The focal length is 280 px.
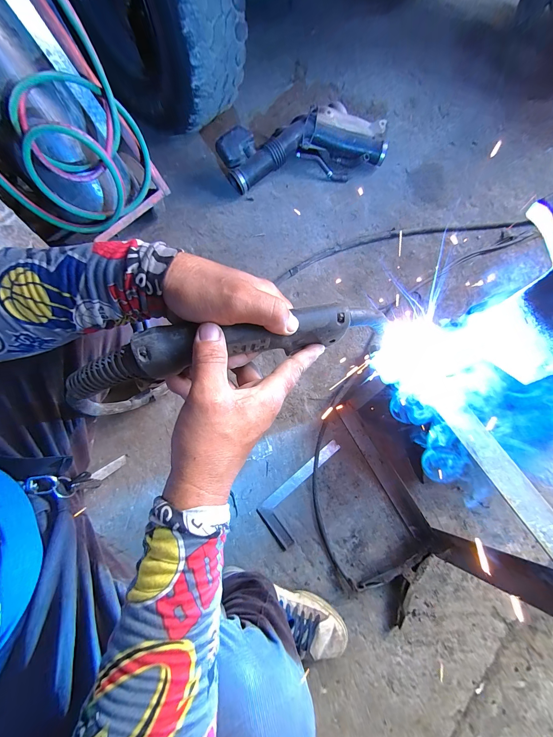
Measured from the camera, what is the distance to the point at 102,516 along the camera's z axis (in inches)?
26.34

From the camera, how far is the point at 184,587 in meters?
0.166

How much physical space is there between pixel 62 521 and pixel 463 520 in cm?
78.4

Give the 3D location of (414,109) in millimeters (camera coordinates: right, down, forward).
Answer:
(577, -1083, 1153)

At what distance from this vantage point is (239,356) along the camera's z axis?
24.6 centimetres

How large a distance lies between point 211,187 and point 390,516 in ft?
4.056

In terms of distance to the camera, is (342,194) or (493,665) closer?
(493,665)

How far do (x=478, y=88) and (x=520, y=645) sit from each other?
1.900 meters

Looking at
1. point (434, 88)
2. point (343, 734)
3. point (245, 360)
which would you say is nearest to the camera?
point (245, 360)

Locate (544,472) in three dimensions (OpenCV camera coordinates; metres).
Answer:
(0.656, 0.255, 0.671)

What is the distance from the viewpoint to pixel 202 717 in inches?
6.22

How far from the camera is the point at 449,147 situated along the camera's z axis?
105.9 cm

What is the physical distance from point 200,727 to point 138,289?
0.270 metres

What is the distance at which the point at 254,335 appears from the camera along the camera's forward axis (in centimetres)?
23.1

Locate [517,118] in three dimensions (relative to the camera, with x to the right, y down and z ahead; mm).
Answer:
(982, -1016, 1115)

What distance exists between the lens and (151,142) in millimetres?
1101

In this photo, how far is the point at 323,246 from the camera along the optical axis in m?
0.903

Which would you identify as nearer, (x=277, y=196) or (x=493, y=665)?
(x=493, y=665)

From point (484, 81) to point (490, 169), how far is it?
1.811ft

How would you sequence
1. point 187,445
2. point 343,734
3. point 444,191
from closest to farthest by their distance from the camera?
point 187,445 < point 343,734 < point 444,191

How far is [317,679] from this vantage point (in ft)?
1.852

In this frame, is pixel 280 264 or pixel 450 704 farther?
pixel 280 264

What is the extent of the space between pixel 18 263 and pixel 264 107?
147.2cm
